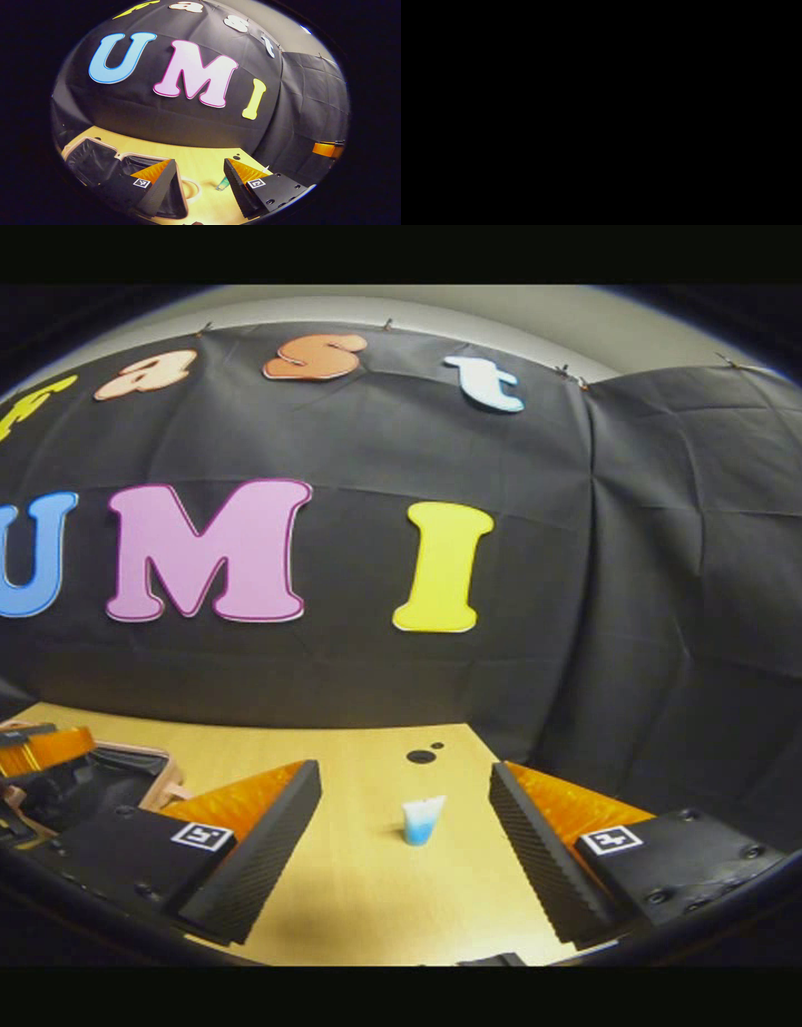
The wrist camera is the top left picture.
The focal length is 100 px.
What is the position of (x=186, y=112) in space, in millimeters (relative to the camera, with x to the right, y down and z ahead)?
(-68, -14, 480)

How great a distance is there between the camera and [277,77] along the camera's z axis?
608mm

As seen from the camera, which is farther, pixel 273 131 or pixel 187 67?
pixel 273 131

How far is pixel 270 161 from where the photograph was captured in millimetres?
688

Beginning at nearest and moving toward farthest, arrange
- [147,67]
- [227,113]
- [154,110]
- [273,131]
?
1. [147,67]
2. [154,110]
3. [227,113]
4. [273,131]

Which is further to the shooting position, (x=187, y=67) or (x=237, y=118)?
(x=237, y=118)

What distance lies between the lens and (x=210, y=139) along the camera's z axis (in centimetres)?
60.0

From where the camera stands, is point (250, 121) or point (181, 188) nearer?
point (181, 188)

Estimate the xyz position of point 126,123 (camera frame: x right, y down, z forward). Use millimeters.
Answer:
(-377, 48, 413)

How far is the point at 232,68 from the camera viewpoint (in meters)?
0.464

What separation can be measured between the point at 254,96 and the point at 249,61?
260 millimetres

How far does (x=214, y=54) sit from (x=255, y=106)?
1.526 ft

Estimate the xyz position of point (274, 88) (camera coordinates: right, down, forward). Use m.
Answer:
(0.595, -0.240, 0.629)

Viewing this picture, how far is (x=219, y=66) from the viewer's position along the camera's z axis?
436mm

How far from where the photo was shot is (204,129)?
1.826ft

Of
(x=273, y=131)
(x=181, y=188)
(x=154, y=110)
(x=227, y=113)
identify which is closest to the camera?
(x=181, y=188)

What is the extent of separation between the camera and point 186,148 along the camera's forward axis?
0.569 m

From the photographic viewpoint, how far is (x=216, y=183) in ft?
1.109

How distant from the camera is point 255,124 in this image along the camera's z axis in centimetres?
68.0

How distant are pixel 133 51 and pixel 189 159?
0.660 m

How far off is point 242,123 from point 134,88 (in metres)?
0.665

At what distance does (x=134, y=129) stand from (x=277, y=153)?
111.8 centimetres

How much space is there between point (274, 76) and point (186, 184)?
973mm
